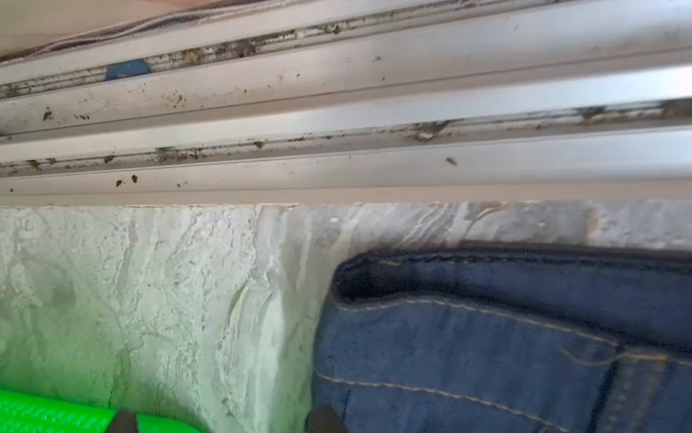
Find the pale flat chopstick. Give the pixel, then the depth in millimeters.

Not in the image

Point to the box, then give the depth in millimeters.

Not found

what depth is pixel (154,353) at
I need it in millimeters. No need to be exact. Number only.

209

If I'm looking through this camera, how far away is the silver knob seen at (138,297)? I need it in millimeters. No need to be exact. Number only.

Not found

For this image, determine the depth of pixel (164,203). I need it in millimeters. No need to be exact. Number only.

181

